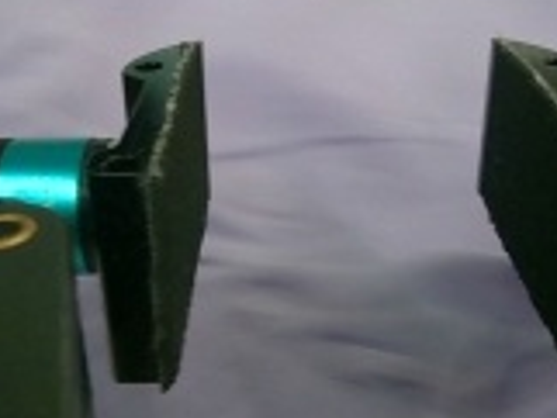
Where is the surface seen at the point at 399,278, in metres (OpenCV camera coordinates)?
(0.025, 0.014, 0.154)

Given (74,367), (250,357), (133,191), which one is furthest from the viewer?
(250,357)

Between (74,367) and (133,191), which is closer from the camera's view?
(74,367)

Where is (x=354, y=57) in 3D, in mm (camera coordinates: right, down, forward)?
(19, -39, 188)

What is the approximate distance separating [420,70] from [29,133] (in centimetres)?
9.6

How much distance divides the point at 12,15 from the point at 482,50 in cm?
12.7

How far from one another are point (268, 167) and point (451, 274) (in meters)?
0.047

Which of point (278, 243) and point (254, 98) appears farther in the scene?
point (254, 98)

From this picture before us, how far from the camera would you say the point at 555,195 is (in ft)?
0.284

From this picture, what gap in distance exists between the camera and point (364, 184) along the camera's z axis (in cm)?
16.7

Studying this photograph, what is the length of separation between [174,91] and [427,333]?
7.6 cm

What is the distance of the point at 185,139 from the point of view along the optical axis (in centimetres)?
9.8

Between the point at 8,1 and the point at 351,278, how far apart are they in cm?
12.8

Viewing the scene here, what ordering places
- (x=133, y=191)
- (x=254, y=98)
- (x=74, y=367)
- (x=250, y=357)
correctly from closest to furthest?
(x=74, y=367) < (x=133, y=191) < (x=250, y=357) < (x=254, y=98)

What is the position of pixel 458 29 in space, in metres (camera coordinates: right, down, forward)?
(0.047, -0.047, 0.192)

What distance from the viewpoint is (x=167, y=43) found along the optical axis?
195 millimetres

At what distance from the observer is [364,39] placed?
0.192 m

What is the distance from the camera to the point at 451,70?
7.25 inches

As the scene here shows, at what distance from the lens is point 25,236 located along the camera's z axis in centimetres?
7.3

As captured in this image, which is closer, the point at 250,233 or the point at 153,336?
the point at 153,336

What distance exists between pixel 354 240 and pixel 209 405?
4.5cm

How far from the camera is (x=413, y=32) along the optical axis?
0.631 feet

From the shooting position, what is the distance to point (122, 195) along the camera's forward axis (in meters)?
0.080
